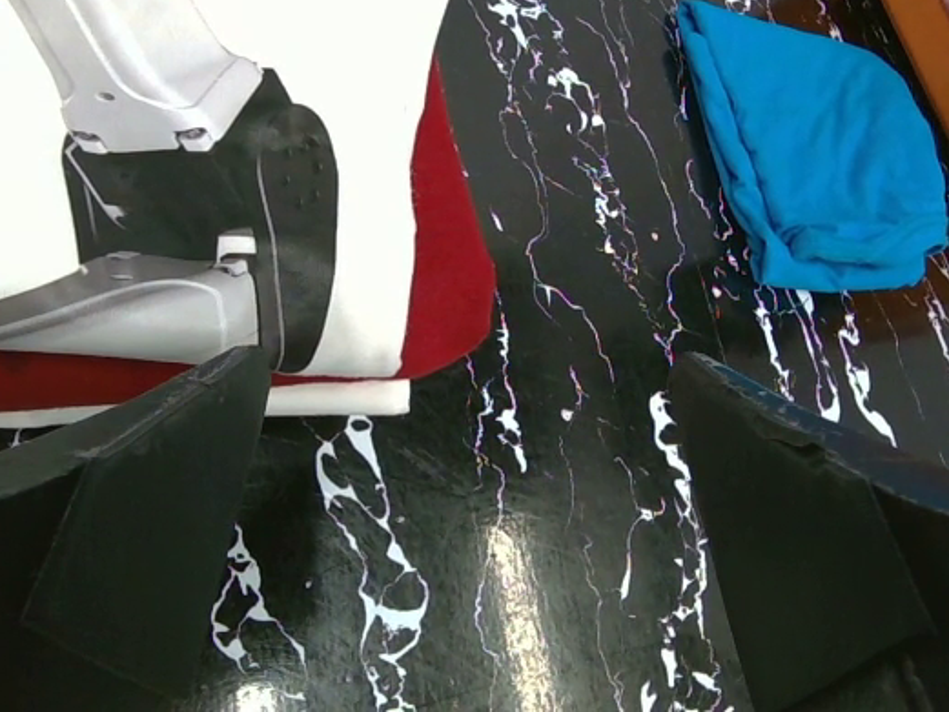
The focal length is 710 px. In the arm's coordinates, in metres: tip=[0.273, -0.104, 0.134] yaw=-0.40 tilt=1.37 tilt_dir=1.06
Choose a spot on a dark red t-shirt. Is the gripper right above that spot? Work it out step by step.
Dark red t-shirt: at (448, 266)
Spot straight below the gripper: (297, 480)
Offset right in the picture ≈ 0.019 m
Offset up in the picture ≈ 0.055 m
Picture right, in the arm's axes = (cos(yaw), sin(yaw)) = (cos(-0.40), sin(-0.40)) = (0.921, -0.389)
Picture up, in the arm's axes = (-sin(yaw), cos(yaw)) = (0.389, 0.921)
Move = offset right × picture right + offset up × picture up = 0.019 × (0.921, -0.389) + 0.055 × (0.389, 0.921) = (0.039, 0.043) m
Target = tip + move = (0.273, -0.104) + (0.039, 0.043) = (0.312, -0.061) m
Distance to move = √(0.039² + 0.043²) = 0.058 m
Lined up (within 0.02 m)? 0.058 ≥ 0.02, so no
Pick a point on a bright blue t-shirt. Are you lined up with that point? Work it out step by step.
Bright blue t-shirt: at (822, 148)
Spot straight below the gripper: (297, 480)
Offset right in the picture ≈ 0.303 m
Offset up in the picture ≈ 0.238 m
Picture right, in the arm's axes = (cos(yaw), sin(yaw)) = (cos(-0.40), sin(-0.40)) = (0.921, -0.389)
Picture up, in the arm's axes = (-sin(yaw), cos(yaw)) = (0.389, 0.921)
Move = offset right × picture right + offset up × picture up = 0.303 × (0.921, -0.389) + 0.238 × (0.389, 0.921) = (0.372, 0.101) m
Target = tip + move = (0.273, -0.104) + (0.372, 0.101) = (0.645, -0.003) m
Distance to move = √(0.372² + 0.101²) = 0.385 m
Lined up (within 0.02 m)? 0.385 ≥ 0.02, so no
